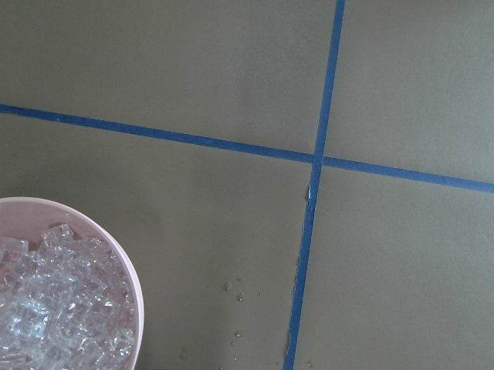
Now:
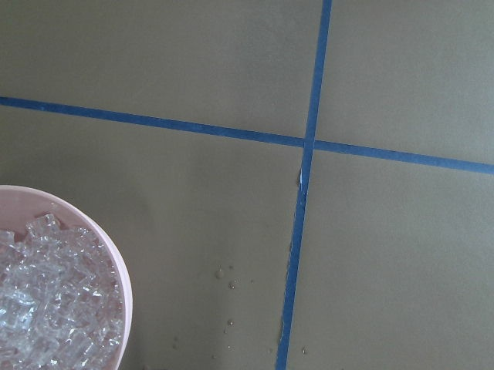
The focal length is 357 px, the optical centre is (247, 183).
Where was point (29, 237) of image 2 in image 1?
[44, 246]
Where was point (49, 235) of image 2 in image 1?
[63, 245]
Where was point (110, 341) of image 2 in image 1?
[121, 351]
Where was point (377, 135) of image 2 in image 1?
[385, 153]
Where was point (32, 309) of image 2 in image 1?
[46, 318]
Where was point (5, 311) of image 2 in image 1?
[20, 319]
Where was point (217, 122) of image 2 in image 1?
[228, 137]
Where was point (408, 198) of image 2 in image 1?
[414, 215]
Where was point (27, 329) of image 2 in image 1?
[40, 338]
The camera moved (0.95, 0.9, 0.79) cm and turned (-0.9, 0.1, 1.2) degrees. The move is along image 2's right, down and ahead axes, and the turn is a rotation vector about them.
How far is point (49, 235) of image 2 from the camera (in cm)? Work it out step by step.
Same point in image 1: (63, 245)
Lens distortion: small
With the camera's turn undone = (63, 245) rotated by (0.9, -0.1, -1.2) degrees = (64, 243)
Parallax in x = 64 − 49 = 15 px
Pixels from centre = 64 − 247 = -183 px
Depth = (focal length × move right − pixels from centre × move ahead) / parallax = (357 × 0.95 − (-183) × 0.79) / 15 = (339.15 − (-144.57)) / 15 = 483.72 / 15 = 32.2 cm
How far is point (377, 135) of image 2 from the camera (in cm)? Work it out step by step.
Same point in image 1: (385, 153)
Lens distortion: small
With the camera's turn undone = (385, 153) rotated by (0.9, -0.1, -1.2) degrees = (384, 144)
Parallax in y = 144 − 135 = 9 px, too small to triangulate
Estimated depth ≈ 38.1 cm
